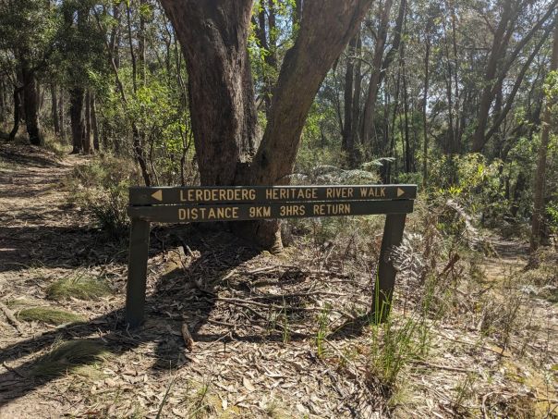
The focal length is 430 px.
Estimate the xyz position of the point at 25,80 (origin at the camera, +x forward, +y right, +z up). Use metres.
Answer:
(16.19, -9.64, 4.88)

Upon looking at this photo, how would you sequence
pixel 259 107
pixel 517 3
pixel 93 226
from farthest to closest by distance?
1. pixel 517 3
2. pixel 259 107
3. pixel 93 226

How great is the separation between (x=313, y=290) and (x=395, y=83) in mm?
31820

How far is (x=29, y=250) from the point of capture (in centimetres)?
512

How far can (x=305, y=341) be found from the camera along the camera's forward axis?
11.8ft

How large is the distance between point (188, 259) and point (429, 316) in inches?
106

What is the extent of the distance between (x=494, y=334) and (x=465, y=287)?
1474mm

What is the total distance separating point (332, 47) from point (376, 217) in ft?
12.6

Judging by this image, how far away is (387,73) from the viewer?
1040 inches

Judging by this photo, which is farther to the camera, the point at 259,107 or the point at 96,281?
the point at 259,107

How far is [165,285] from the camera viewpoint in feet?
14.5

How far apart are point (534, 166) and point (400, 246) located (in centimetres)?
1826

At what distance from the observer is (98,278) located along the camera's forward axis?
4.38m

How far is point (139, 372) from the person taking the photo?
9.70ft

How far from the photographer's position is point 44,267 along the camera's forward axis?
462cm

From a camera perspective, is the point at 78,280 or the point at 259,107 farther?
the point at 259,107

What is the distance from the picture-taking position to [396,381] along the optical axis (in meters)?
3.08

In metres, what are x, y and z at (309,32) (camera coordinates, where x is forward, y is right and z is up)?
(4.62, 0.34, 1.91)

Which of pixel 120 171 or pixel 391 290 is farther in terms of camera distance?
pixel 120 171

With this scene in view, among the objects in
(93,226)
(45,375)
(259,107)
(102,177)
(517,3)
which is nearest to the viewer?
(45,375)

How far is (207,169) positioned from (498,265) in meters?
7.93

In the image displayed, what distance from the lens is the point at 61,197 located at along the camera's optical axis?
848 cm

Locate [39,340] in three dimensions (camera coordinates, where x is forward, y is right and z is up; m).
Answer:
(3.22, -1.81, -0.99)
